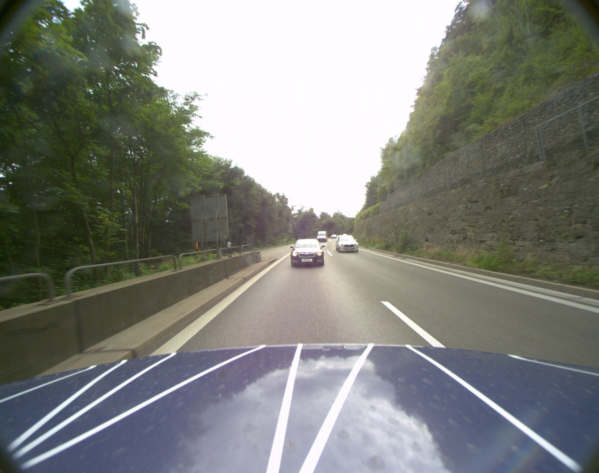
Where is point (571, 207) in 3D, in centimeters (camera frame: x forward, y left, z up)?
(612, -788, 91)

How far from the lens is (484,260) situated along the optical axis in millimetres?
8136

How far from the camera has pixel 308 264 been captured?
12568 millimetres

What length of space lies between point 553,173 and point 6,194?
2467 cm

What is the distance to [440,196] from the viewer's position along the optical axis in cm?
1284

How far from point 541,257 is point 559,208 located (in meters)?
1.55

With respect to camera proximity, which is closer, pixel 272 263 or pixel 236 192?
pixel 272 263

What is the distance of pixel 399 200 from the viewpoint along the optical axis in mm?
21577

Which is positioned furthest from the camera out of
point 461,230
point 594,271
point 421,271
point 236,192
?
point 236,192

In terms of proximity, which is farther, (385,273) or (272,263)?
(272,263)

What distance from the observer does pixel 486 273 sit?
750cm

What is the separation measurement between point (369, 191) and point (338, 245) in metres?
20.5

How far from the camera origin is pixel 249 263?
35.3 feet

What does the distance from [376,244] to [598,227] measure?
16.5 metres

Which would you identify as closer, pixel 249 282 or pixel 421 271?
pixel 249 282

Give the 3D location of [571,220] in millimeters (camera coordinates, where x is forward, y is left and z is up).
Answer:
(6153, -7909, 543)

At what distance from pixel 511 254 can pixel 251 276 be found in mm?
9677

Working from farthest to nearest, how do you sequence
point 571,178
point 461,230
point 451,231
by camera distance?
point 451,231 > point 461,230 > point 571,178

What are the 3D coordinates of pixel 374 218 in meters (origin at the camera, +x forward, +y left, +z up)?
(27.51, -9.68, 2.70)

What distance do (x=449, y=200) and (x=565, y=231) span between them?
6012mm

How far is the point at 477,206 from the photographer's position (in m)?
9.71

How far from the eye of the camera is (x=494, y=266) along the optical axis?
7.40 m

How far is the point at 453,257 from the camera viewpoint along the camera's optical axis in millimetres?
10207
